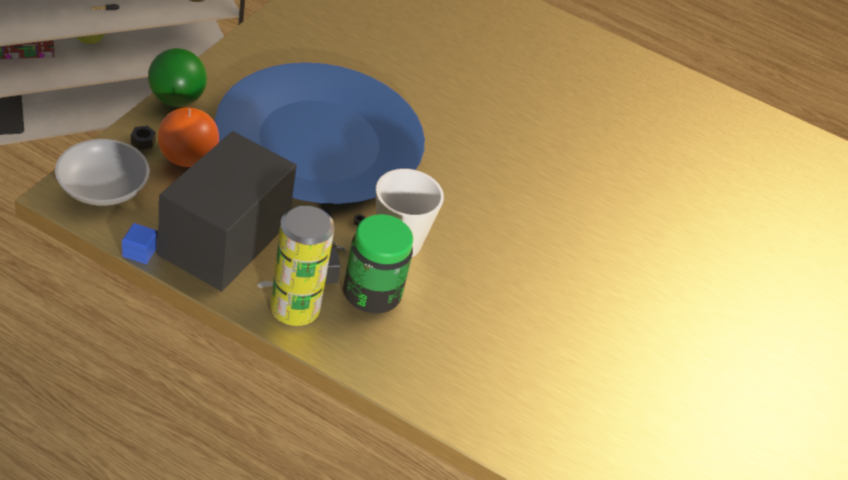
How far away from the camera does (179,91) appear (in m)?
1.398

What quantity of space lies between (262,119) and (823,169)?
750 mm

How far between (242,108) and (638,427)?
60.9cm

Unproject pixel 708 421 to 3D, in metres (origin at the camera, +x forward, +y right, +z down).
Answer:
(1.248, 0.302, 0.192)

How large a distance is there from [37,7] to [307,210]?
1.526m

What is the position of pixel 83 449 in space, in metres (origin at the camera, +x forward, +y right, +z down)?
(2.065, -0.597, 0.367)

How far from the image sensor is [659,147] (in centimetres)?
155.3

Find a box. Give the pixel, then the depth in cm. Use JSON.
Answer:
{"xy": [224, 210], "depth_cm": 120.6}

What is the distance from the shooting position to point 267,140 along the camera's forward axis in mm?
1423

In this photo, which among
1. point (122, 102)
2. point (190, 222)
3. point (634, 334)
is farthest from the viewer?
point (122, 102)

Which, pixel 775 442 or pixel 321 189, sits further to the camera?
pixel 321 189

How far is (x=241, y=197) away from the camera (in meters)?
1.223

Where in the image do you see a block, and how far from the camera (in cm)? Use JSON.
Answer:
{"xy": [140, 243], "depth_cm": 124.3}

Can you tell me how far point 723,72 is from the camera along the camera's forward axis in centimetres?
320.4

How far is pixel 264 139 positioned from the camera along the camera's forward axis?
1423 mm

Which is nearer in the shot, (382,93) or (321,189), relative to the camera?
(321,189)

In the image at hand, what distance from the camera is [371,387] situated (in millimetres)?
1201

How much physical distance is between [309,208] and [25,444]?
1.123 meters

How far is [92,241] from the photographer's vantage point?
1.270m
